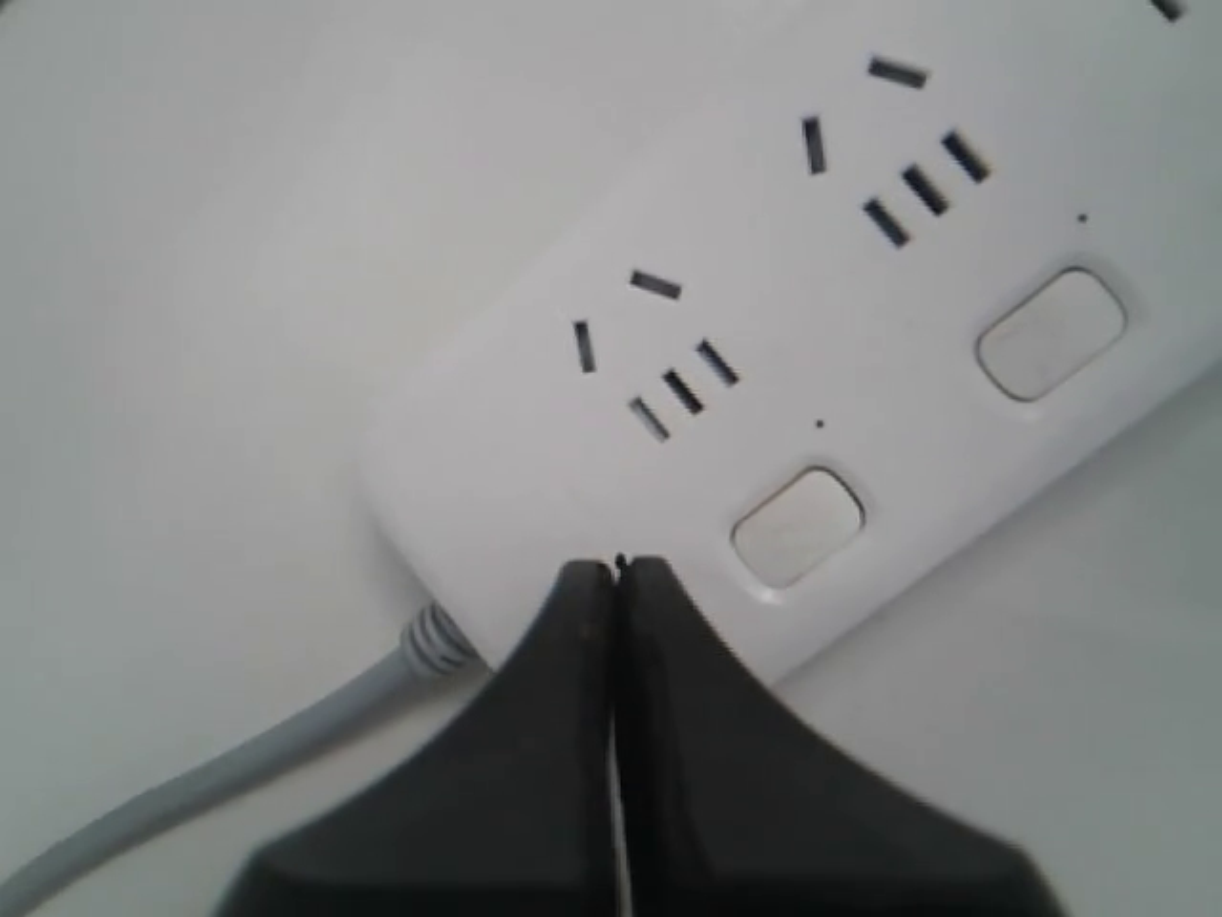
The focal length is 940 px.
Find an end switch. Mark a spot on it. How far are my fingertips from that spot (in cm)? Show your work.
Where the fingertips would meet: pixel (620, 666), depth ≈ 12.0 cm
End switch: pixel (799, 528), depth ≈ 12.7 cm
Forward = object depth - fingertip depth = 12.7 - 12.0 = 0.7 cm
Right of the fingertips ≈ 2.4 cm
Down from the fingertips ≈ -1.7 cm
Total distance = √(forward² + right² + down²) = √(0.7² + 2.4² + (-1.7)²) = 3.0 cm
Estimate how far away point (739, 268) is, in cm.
12.4
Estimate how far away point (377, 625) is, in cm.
16.7
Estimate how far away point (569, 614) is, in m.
0.10
